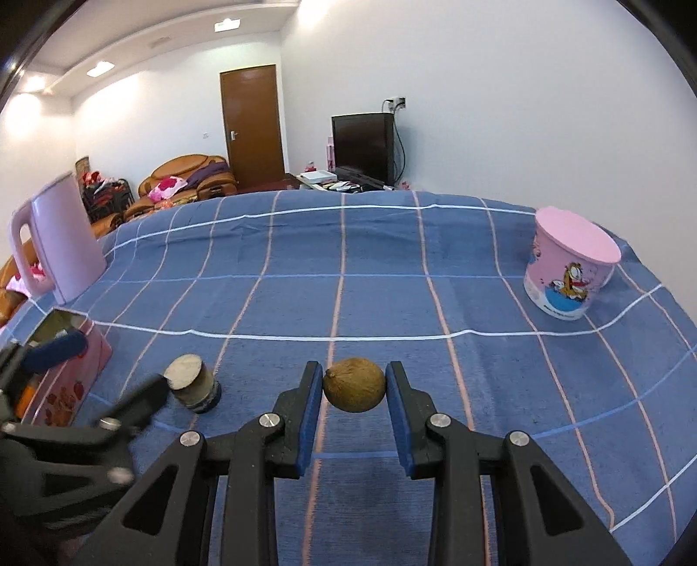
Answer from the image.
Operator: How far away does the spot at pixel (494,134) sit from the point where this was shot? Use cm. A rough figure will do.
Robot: 82 cm
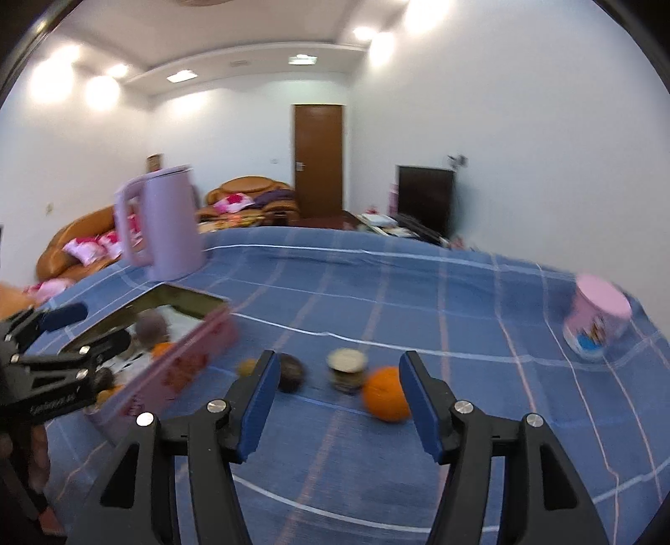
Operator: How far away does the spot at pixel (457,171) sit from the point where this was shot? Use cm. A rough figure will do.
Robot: 144 cm
